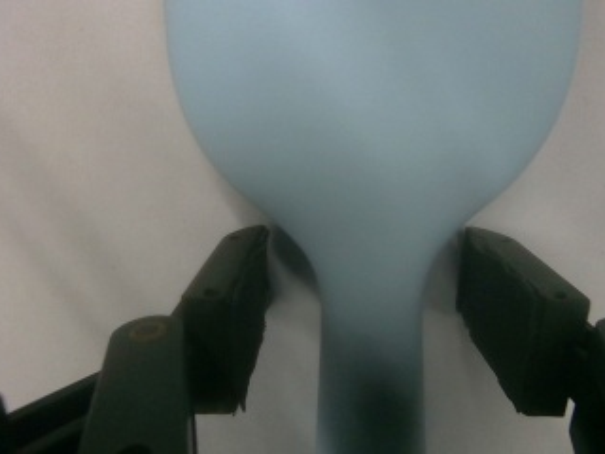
How far from the camera would you say the point at (303, 318) is in cm? Digits only.
11.5
Compute the depth of the point at (282, 279) in camera coordinates. In cm, please. Digits only.
10.0
Estimate depth: the point at (505, 330). In cm, please. Digits only.
7.5
